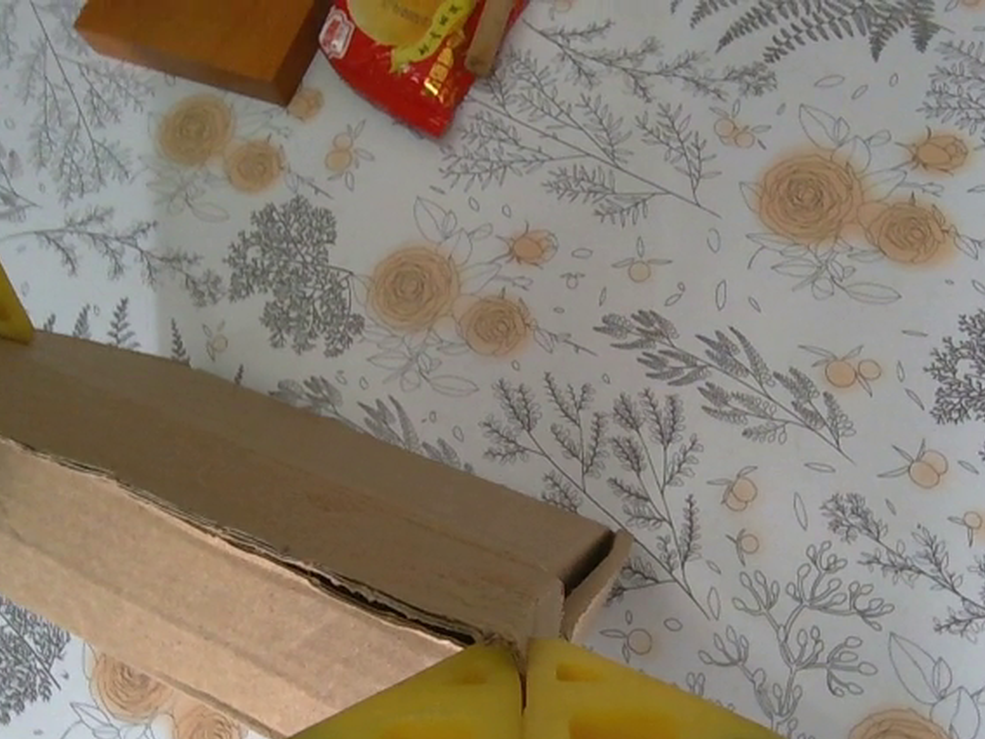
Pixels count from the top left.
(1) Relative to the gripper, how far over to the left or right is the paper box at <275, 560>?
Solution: I'd say 36 millimeters to the left.
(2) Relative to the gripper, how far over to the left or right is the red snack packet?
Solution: I'd say 51 millimeters to the left.
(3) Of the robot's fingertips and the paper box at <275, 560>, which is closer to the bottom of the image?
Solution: The robot's fingertips are closer to the bottom edge than the paper box at <275, 560>.
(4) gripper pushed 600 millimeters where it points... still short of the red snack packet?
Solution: No.
